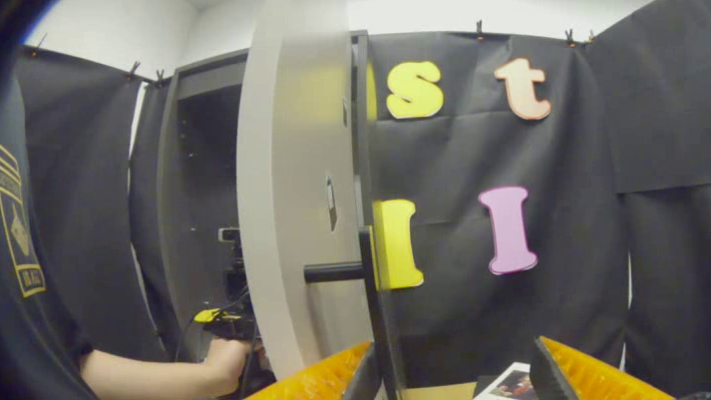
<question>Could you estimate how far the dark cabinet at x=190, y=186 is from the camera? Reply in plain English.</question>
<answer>The dark cabinet at x=190, y=186 has a depth from the camera of 0.672 metres.</answer>
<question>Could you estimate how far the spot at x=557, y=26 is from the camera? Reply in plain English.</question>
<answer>The spot at x=557, y=26 has a depth from the camera of 0.642 metres.</answer>
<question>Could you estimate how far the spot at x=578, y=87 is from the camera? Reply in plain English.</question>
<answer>The spot at x=578, y=87 has a depth from the camera of 0.606 metres.</answer>
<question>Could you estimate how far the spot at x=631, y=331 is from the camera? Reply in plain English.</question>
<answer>The spot at x=631, y=331 has a depth from the camera of 0.506 metres.</answer>
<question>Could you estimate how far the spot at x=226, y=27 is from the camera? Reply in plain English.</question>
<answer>The spot at x=226, y=27 has a depth from the camera of 0.914 metres.</answer>
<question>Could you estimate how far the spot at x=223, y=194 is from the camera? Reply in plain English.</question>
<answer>The spot at x=223, y=194 has a depth from the camera of 0.709 metres.</answer>
